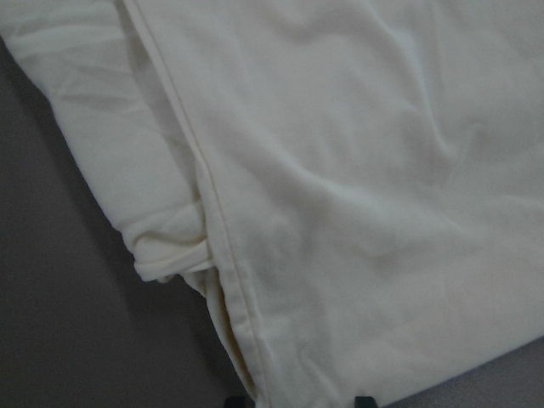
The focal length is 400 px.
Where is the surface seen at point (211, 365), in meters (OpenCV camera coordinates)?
(-0.025, 0.064, 0.159)

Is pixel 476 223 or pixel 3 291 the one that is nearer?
pixel 3 291

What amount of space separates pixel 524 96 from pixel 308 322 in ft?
0.434

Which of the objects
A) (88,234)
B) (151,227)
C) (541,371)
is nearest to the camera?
(151,227)

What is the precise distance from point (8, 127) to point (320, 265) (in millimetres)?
132

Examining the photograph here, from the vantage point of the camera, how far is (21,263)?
5.97 inches

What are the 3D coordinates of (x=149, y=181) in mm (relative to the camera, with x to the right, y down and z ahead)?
(-42, -9, 136)

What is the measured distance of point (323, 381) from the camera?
0.505 ft

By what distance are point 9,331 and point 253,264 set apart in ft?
0.320

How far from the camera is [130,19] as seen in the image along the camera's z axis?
0.451 ft

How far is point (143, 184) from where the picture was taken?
5.33 inches

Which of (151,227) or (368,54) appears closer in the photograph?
(151,227)

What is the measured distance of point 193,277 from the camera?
0.482ft

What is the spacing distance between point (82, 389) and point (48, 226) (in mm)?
65

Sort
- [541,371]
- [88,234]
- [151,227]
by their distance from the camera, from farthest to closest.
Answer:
[541,371]
[88,234]
[151,227]

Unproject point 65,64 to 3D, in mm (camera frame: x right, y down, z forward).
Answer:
(-71, -49, 135)

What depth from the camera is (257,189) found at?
0.470 feet

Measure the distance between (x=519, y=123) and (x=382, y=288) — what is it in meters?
0.092

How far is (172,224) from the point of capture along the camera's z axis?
13.5cm

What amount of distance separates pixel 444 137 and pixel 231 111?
0.090 meters

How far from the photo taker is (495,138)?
16.9cm

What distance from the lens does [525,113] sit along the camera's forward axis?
168mm

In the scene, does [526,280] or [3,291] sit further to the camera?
[526,280]
